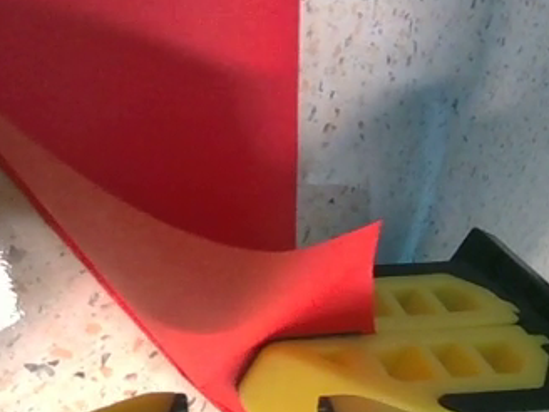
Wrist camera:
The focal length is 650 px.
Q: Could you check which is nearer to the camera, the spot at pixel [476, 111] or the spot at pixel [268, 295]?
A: the spot at pixel [268, 295]
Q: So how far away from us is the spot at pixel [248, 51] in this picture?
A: 11.8 cm
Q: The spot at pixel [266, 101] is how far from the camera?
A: 12.7 cm
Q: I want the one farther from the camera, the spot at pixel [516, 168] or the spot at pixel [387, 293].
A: the spot at pixel [516, 168]
